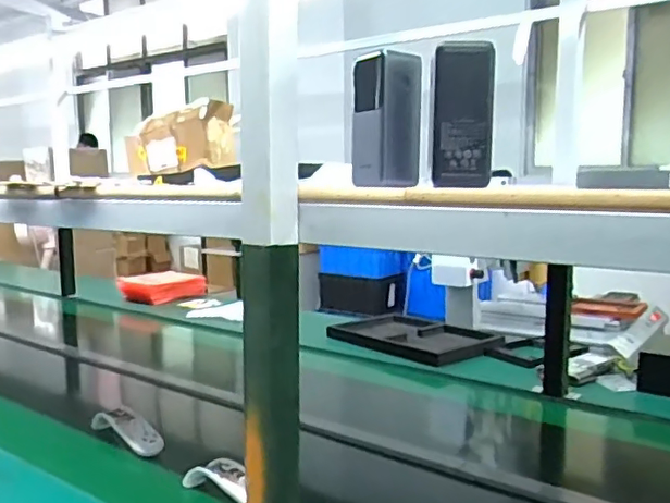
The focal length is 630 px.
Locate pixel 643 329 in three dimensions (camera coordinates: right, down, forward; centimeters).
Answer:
(92.1, 23.2, 187.5)

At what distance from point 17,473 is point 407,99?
0.80 m

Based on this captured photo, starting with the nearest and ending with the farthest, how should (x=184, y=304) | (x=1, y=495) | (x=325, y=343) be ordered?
(x=1, y=495) → (x=325, y=343) → (x=184, y=304)

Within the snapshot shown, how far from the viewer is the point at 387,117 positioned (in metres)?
0.58

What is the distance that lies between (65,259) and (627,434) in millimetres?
1879

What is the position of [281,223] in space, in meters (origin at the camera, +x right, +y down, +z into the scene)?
(-0.051, -0.026, 0.599)

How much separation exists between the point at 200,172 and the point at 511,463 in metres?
1.28

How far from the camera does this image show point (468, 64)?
21.02 inches

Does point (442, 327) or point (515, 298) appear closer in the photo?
point (442, 327)

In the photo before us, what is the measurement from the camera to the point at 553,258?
48.7cm

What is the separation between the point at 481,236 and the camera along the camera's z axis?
526 millimetres

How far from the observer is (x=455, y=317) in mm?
1835

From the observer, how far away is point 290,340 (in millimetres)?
625

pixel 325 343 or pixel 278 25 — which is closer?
pixel 278 25

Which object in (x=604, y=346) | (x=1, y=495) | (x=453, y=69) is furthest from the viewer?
(x=604, y=346)

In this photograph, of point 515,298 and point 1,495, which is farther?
point 515,298

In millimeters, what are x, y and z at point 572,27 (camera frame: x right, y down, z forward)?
(426, -400, 1131)

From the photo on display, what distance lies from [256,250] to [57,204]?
0.42 meters

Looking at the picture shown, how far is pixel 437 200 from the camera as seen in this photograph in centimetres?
52.5

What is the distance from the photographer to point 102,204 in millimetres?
812

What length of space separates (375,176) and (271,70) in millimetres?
136

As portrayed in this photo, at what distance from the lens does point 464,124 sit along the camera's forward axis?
0.55 metres

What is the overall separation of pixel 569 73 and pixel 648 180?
2.228 ft
